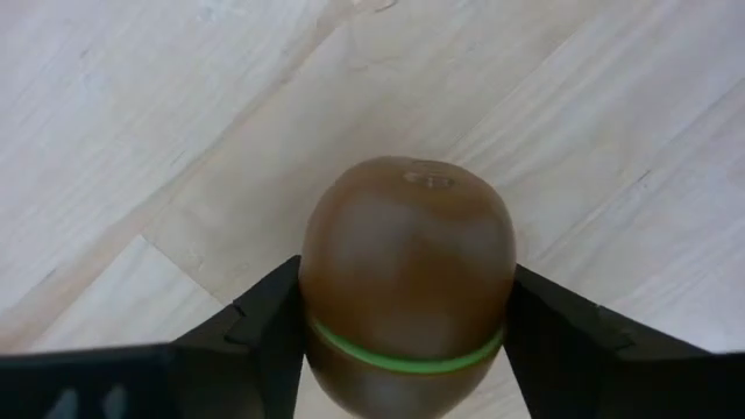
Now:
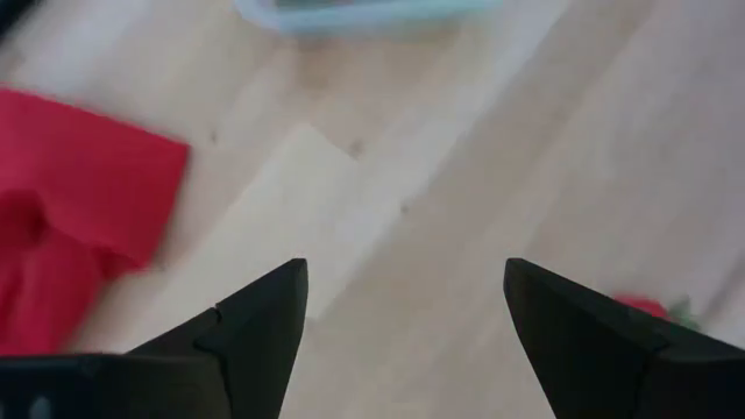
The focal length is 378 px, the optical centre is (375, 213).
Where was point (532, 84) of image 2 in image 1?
out of view
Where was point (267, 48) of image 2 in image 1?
out of view
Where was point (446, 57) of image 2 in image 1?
out of view
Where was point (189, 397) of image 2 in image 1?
on the gripper
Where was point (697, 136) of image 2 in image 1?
out of view
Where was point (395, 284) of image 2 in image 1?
out of view
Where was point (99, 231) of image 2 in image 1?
out of view
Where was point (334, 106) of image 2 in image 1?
out of view
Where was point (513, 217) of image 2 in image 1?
out of view
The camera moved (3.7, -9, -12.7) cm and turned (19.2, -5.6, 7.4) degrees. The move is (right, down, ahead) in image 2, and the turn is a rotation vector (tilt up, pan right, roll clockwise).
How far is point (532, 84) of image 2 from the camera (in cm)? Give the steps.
Same point in image 1: out of view, so can't triangulate
Depth ≈ 25.5 cm
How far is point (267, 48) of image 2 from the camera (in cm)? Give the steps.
Same point in image 1: out of view, so can't triangulate
Depth ≈ 26.4 cm
